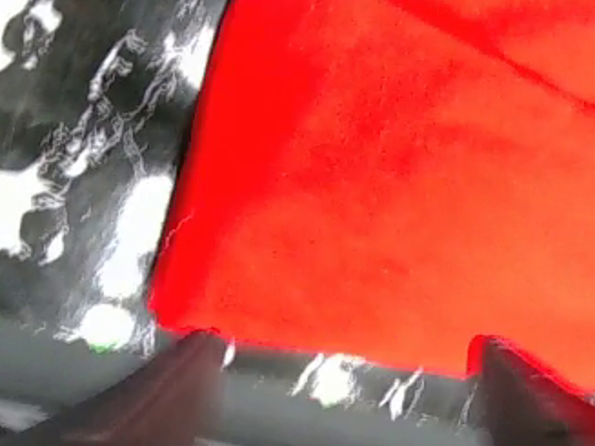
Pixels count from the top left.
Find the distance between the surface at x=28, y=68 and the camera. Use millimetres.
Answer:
approximately 213 millimetres
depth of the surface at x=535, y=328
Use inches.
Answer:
approximately 11.7 inches
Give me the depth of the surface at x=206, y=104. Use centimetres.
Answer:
approximately 23.0 centimetres
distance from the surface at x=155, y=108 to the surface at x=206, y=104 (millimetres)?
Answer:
approximately 16 millimetres
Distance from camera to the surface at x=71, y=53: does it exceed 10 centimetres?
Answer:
yes
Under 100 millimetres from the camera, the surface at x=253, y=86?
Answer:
no
